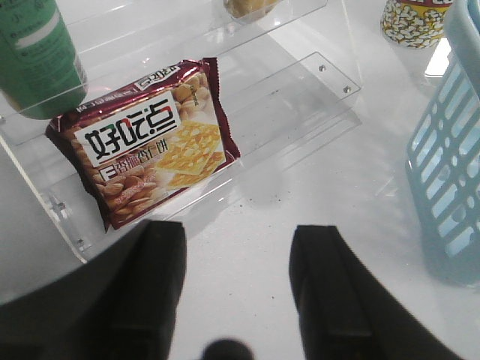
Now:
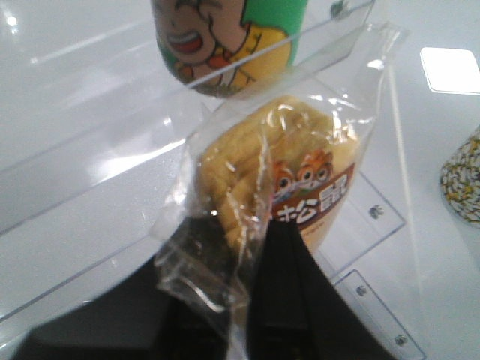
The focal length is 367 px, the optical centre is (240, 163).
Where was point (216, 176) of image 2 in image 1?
out of view
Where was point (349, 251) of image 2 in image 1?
[316, 59]
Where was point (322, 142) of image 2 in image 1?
out of view
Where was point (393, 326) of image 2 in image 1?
[343, 93]
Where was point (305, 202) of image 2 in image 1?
out of view
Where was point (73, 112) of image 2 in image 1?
out of view
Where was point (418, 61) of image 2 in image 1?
out of view
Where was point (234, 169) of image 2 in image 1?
out of view
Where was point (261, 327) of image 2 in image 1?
on the gripper
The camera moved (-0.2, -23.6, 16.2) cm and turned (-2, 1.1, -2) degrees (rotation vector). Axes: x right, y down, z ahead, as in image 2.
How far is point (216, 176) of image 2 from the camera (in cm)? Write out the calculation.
Same point in image 1: out of view, so can't triangulate
Depth: about 10.9 cm
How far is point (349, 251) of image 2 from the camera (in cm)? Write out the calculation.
Same point in image 1: (316, 59)
Lens distortion: small
Corrected for the turn = (316, 59) rotated by (2, -1.1, 2) degrees = (313, 48)
Shift in y = 48 - 251 = -203 px
Pixels from centre = 48 - 163 = -115 px
Depth = (focal length * move down - pixels from centre * move ahead) / shift = (367 * (-23.6) - (-115) * 16.2) / (-203) = (-8661.2 - (-1863)) / (-203) = -6798.2 / (-203) = 33.5 cm
